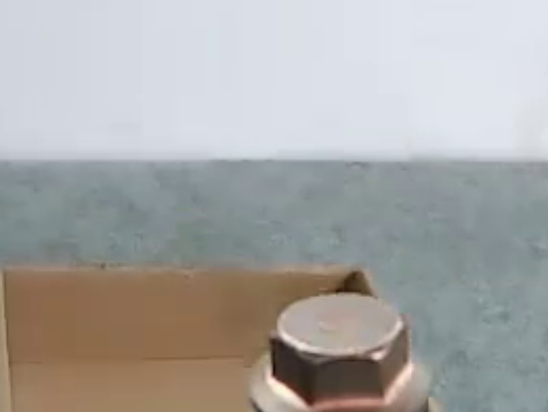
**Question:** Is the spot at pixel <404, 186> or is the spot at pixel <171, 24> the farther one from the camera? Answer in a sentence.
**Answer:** That would be the spot at pixel <404, 186>.

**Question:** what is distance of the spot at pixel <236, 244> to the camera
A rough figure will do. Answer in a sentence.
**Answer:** That's 48 cm.

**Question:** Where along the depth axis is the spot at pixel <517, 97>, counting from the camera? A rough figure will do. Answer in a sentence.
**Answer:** I'd estimate 59 cm.

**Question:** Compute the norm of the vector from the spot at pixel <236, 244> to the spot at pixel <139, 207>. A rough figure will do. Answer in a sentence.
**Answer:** It comes to 5 cm.

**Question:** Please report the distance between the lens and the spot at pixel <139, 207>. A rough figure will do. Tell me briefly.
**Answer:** Approximately 49 cm.

